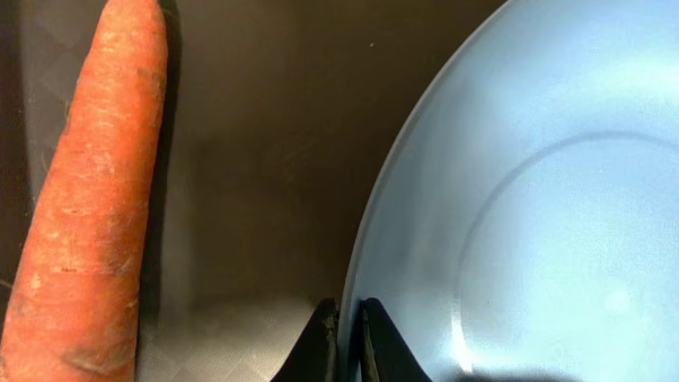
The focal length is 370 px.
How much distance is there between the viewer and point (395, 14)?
0.386 feet

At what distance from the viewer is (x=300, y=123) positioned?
11.5cm

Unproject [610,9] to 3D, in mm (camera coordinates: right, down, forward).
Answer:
(80, -53, 104)

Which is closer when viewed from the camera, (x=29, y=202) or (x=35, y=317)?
(x=35, y=317)

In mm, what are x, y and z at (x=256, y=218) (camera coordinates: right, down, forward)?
(-26, 8, 114)

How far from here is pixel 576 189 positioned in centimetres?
11.0

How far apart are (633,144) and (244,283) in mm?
129

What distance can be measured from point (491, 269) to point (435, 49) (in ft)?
0.239

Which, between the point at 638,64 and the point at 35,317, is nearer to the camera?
the point at 35,317

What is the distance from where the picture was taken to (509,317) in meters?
0.111

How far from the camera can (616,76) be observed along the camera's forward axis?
0.351 ft

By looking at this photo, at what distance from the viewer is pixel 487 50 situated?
10.6cm

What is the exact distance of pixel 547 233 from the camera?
110 millimetres

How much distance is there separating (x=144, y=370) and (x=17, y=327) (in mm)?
38

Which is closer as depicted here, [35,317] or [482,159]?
[35,317]

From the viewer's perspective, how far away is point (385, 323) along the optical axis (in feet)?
0.252

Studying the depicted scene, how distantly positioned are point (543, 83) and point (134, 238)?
0.124m

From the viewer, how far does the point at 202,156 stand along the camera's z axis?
0.112 metres

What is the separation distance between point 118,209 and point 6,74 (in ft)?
0.180

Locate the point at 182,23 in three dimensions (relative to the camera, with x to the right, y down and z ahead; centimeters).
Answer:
(-4.7, -5.1, 11.1)

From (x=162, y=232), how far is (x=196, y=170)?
21mm
